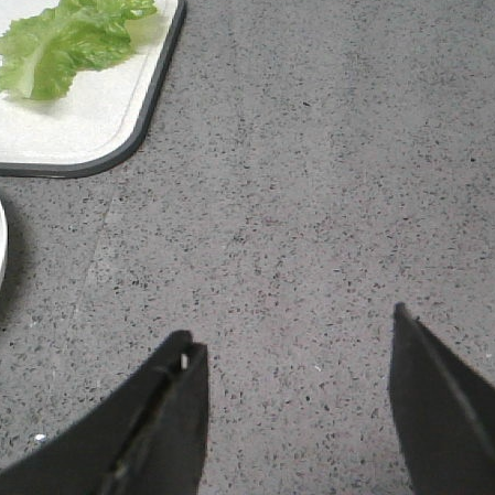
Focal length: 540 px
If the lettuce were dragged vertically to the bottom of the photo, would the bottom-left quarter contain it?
yes
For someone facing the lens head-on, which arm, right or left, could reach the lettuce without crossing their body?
right
